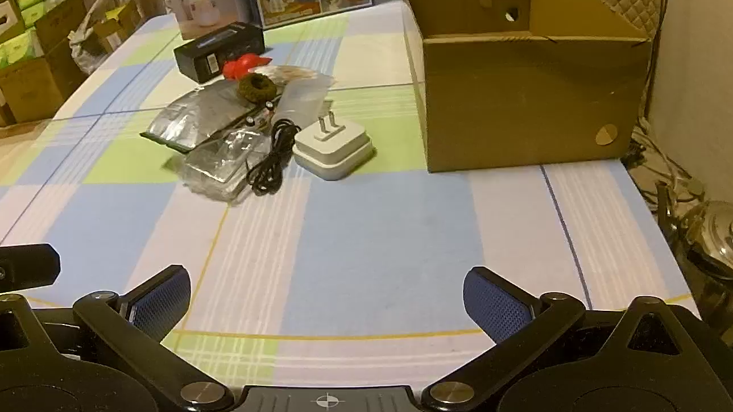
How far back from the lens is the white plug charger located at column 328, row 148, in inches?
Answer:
About 15.8 in.
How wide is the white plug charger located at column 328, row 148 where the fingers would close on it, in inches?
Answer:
About 2.7 in.
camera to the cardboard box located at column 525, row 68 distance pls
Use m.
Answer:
About 0.316 m.
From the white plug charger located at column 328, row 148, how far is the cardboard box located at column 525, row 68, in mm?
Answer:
About 192 mm.
